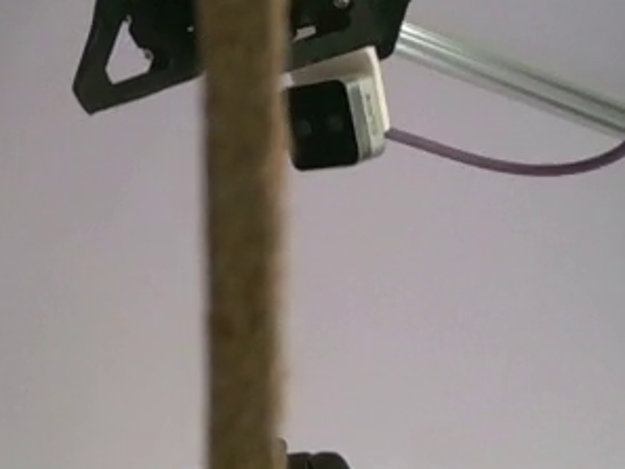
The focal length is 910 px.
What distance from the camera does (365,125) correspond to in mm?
411

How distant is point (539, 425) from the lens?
2.835 ft

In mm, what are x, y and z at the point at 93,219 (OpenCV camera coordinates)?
(-189, -13, 763)

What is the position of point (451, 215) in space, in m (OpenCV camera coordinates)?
(0.139, -0.020, 0.943)

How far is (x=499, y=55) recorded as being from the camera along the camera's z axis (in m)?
1.06

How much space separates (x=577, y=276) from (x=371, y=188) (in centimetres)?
24.4

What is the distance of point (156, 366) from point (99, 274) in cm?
9.1

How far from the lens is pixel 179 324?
0.75 m

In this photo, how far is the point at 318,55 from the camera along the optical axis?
14.82 inches

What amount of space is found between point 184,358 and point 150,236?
0.371 feet

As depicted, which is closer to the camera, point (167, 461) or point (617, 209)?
point (167, 461)

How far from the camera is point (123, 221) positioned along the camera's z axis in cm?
77.5

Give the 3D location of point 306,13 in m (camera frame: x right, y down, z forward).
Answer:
(-0.003, -0.091, 0.370)

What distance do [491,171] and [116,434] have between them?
514 mm

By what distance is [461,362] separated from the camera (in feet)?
2.83

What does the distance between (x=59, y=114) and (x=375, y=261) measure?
326 mm

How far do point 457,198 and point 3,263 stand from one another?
474 mm

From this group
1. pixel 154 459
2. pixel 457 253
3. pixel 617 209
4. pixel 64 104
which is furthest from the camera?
pixel 617 209

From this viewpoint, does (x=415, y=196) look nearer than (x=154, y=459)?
No

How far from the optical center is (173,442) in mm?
701

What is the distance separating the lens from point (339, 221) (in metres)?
0.88

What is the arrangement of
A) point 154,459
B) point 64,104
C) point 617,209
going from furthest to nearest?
1. point 617,209
2. point 64,104
3. point 154,459
